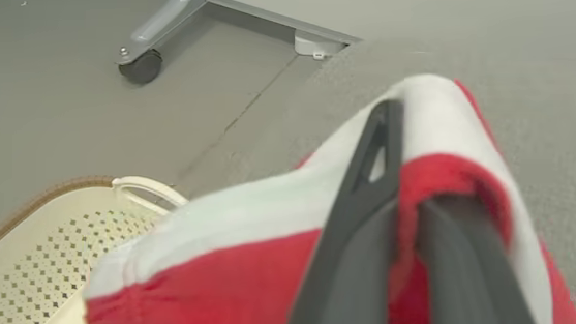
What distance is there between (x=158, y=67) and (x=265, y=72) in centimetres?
18.7

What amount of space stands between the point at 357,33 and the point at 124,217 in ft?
1.470

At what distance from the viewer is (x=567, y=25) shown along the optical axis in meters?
0.620

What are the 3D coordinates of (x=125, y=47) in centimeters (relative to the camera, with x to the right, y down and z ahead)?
(-26.9, -19.6, 92.8)

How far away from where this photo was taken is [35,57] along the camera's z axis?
1063mm

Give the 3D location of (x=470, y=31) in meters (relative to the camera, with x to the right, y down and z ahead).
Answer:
(0.267, -0.192, 0.716)

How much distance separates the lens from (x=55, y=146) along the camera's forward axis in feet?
2.986

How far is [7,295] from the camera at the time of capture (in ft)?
2.096

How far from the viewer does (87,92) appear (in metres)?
0.977

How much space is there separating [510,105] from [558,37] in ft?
1.256

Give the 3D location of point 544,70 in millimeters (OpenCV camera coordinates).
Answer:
(204, -70, 376)

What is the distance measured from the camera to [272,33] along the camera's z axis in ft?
3.299

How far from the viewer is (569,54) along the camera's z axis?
646 millimetres

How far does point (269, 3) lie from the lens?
2.996 ft

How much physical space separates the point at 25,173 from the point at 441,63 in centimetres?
71.1

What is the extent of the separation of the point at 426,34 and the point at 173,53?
0.488m

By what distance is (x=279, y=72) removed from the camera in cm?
93.8
